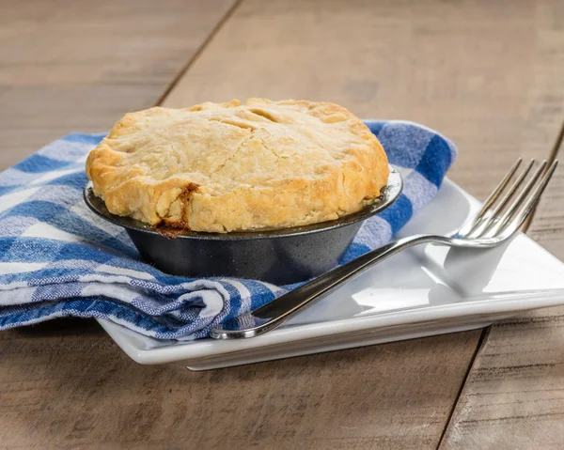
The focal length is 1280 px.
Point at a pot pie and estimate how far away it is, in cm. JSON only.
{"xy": [239, 166], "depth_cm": 52.3}
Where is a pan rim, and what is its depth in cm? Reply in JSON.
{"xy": [255, 235], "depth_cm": 50.4}
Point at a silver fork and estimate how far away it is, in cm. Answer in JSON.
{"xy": [466, 237], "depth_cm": 58.6}
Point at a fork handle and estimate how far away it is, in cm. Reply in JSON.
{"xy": [311, 291], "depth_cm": 50.3}
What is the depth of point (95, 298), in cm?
50.4
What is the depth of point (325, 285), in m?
0.507
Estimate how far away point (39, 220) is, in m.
0.571
